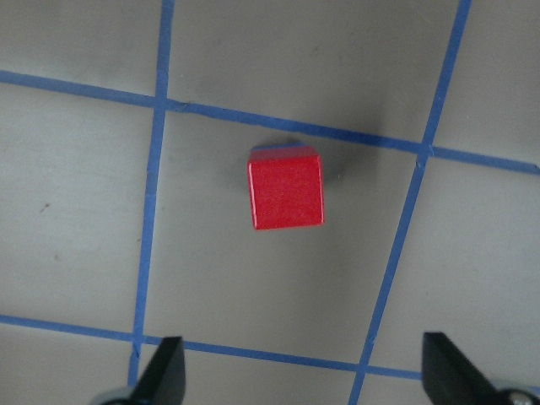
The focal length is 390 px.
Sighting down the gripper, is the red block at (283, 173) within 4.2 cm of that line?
no
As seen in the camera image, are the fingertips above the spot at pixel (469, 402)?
Yes.
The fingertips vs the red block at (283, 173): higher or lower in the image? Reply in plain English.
The fingertips are lower in the image.
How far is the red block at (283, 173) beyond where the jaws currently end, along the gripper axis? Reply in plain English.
The red block at (283, 173) lies ahead of the gripper tips, along the gripper axis, by 0.116 m.
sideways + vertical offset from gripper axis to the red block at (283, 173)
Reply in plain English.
In the end effector's frame, pointing the fingers straight at the red block at (283, 173) calls for a shift of 0.004 m left and 0.065 m up.
